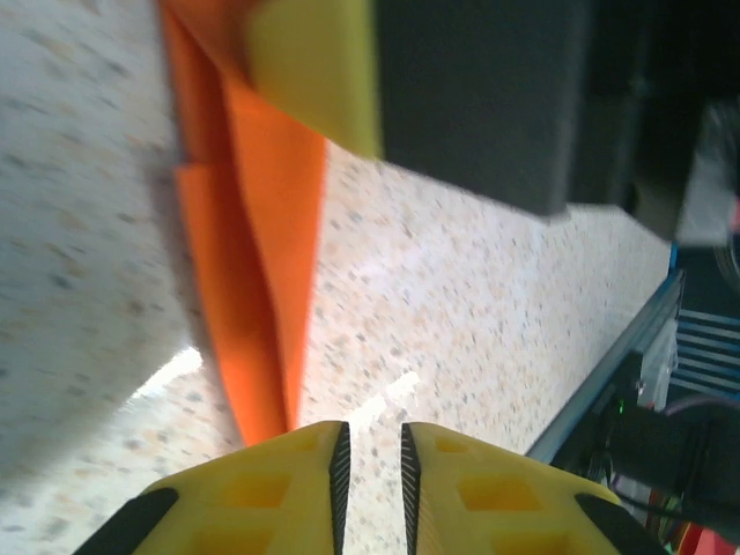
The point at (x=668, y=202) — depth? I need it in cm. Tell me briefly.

7.7 centimeters from the camera.

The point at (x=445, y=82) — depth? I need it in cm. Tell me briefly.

7.1 centimeters from the camera.

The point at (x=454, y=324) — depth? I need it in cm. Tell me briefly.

19.7 centimeters from the camera.

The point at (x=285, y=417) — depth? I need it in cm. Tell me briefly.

12.9 centimeters from the camera.

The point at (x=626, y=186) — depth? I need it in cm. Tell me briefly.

8.2 centimeters from the camera.

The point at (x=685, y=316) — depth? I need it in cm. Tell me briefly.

61.6 centimeters from the camera.

